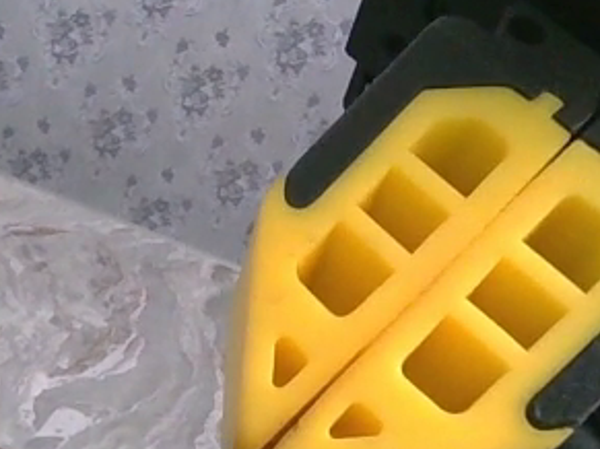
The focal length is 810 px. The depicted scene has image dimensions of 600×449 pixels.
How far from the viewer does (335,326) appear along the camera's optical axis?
109 millimetres

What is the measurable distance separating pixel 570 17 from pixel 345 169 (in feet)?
0.147

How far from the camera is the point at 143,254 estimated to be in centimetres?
61.4

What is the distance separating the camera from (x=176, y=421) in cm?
48.0

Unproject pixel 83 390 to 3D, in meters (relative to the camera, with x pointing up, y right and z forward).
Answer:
(-0.099, -0.129, 0.466)

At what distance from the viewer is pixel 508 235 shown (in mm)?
113

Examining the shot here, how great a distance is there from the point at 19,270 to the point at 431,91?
0.462m

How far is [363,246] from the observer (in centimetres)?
11.4

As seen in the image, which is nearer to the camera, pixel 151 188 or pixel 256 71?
pixel 256 71

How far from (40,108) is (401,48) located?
1.905ft

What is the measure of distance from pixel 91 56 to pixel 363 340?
60.2cm

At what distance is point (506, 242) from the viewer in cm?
11.3

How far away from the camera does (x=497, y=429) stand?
10.5cm

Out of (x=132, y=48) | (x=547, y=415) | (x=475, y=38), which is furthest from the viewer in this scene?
(x=132, y=48)

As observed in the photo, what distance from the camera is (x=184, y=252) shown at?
64.3cm

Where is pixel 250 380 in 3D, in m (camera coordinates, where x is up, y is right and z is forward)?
(-0.021, -0.007, 0.107)

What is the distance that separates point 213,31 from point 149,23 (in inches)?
2.03

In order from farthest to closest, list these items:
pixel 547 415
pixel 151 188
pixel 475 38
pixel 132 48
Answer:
1. pixel 151 188
2. pixel 132 48
3. pixel 475 38
4. pixel 547 415

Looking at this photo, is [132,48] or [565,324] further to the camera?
[132,48]

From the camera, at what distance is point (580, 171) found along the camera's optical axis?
0.383 ft

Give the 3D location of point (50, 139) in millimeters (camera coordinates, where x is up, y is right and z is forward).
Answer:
(75, -218, 694)

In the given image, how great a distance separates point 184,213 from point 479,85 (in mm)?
617
